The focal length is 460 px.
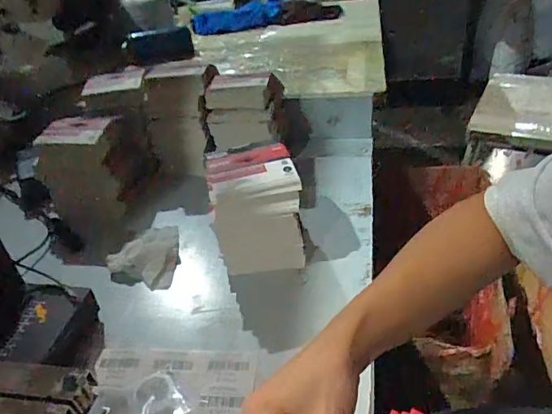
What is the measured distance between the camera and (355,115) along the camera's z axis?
0.861m

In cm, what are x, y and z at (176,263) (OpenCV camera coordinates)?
(-13.3, 7.5, 60.2)

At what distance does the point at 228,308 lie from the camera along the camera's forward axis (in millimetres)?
540

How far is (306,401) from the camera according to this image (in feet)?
0.961

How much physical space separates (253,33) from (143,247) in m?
0.834

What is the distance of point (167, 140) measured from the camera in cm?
76.4

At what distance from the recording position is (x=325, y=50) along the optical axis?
1134mm

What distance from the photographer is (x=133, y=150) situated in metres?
0.757

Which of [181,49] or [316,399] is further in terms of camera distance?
[181,49]

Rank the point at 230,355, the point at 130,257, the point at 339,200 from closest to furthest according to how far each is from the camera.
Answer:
the point at 230,355 < the point at 130,257 < the point at 339,200

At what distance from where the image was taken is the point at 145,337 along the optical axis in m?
0.513

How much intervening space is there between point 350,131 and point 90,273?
1.715 ft

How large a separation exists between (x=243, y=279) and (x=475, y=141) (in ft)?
2.731

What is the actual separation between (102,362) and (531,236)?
43.1 cm

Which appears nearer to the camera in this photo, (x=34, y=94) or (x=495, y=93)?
(x=34, y=94)

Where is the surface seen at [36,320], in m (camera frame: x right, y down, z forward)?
(-0.259, 0.123, 0.485)

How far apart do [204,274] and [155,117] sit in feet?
0.978

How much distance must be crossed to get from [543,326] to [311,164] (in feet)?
1.403

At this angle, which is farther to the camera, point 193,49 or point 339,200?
point 193,49

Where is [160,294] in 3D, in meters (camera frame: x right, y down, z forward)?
(-0.144, 0.109, 0.564)

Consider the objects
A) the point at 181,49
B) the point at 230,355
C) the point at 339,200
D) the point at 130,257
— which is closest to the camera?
the point at 230,355

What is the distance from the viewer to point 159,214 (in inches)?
27.82

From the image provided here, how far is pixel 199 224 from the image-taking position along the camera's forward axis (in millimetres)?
684
